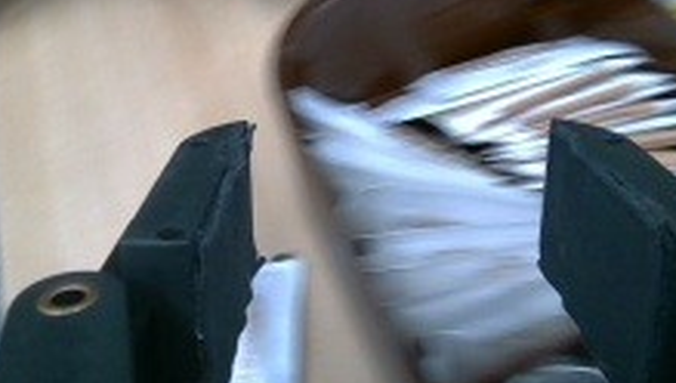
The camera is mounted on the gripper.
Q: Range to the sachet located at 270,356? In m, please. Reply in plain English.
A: The camera is separated from the sachet located at 270,356 by 0.205 m.
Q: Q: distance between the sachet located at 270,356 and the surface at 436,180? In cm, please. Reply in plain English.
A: The actual distance between the sachet located at 270,356 and the surface at 436,180 is close to 7.5 cm.
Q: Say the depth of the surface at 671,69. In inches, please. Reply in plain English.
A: The range from the camera to the surface at 671,69 is 8.2 in.
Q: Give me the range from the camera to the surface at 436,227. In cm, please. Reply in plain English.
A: Looking through the camera, the surface at 436,227 is about 16.9 cm away.
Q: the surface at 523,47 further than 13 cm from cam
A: yep
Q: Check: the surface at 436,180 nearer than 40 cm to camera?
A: yep
